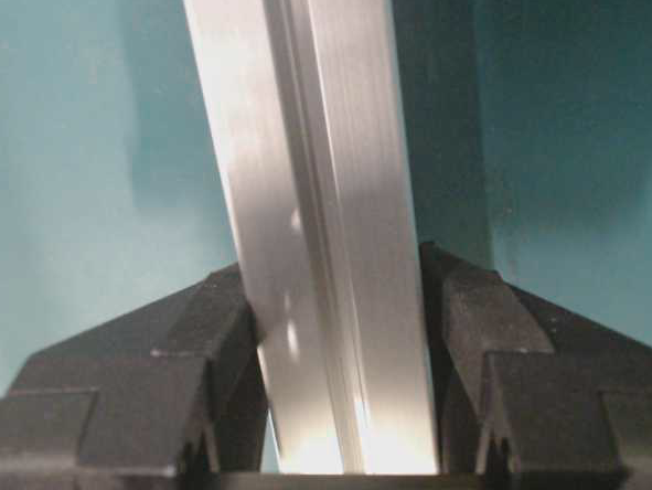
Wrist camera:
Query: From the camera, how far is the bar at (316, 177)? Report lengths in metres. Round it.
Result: 0.10
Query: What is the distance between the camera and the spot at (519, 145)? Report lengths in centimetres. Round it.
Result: 16
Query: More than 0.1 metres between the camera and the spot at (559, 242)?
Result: Yes
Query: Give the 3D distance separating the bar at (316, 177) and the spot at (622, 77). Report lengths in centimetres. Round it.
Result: 9
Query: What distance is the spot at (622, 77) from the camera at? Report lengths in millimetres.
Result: 155
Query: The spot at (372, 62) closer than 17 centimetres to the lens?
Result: Yes
